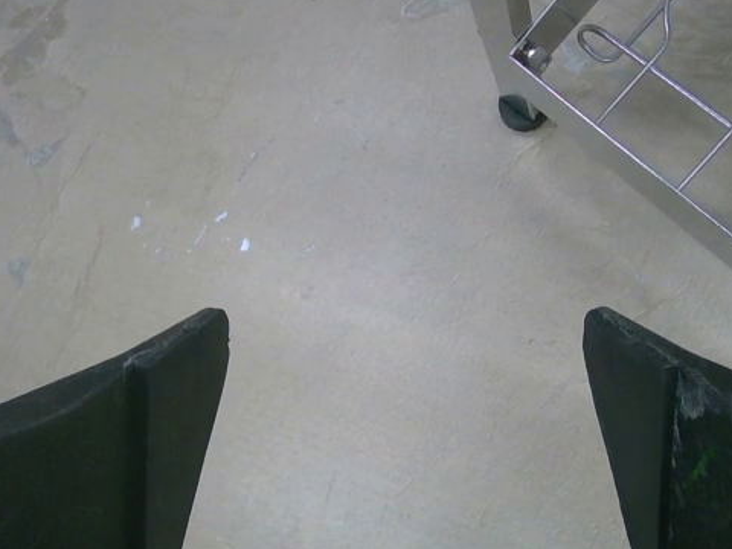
| the spot at pixel (281, 78) z distance from camera | 32 cm |
| estimated 3D distance, the spot at pixel (429, 200) to the spot at pixel (398, 386) | 9 cm |
| the spot at pixel (131, 415)/the spot at pixel (398, 386) farther from lens | the spot at pixel (398, 386) |
| camera range to the spot at pixel (473, 77) | 28 cm |
